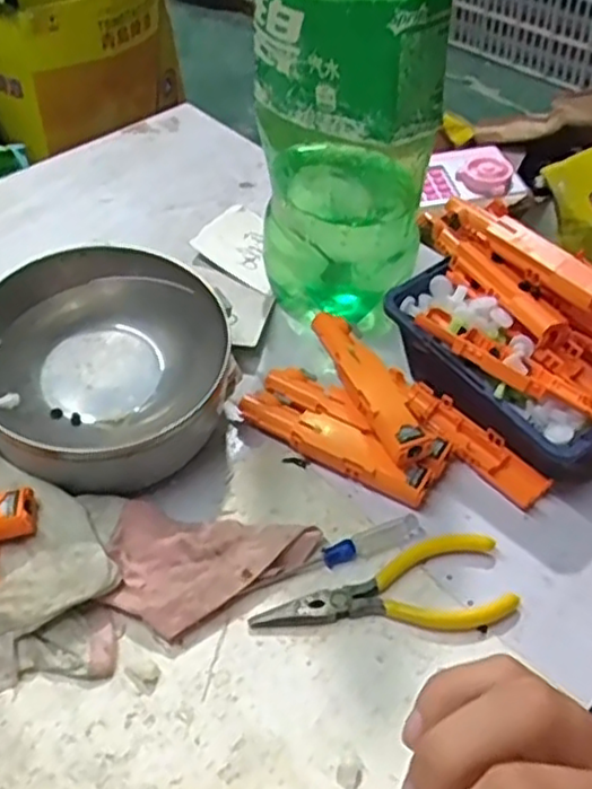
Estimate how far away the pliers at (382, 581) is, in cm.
38.4
